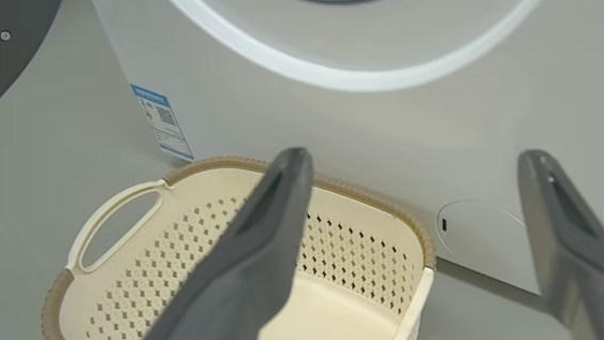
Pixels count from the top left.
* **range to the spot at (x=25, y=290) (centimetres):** 63.8
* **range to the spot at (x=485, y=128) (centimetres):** 39.1
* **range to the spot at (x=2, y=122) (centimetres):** 89.9
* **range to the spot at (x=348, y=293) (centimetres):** 53.2
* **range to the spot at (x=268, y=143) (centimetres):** 57.3
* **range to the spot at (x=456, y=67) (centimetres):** 36.9
